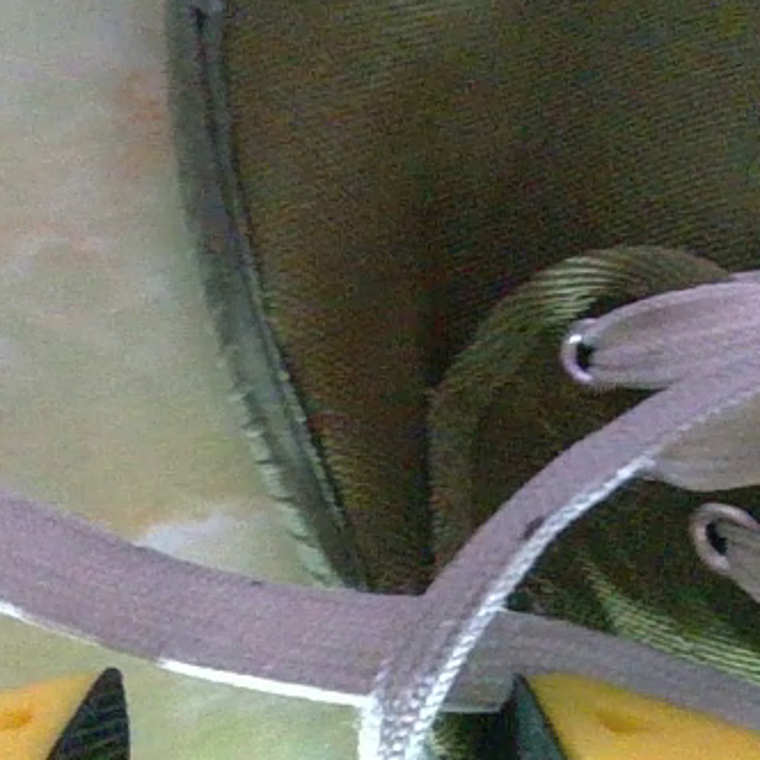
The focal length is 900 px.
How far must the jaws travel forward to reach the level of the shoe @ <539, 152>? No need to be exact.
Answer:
approx. 3 cm
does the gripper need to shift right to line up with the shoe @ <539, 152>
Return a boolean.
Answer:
true
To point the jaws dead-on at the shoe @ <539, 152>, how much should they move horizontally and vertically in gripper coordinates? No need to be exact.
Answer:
right: 2 cm and up: 5 cm
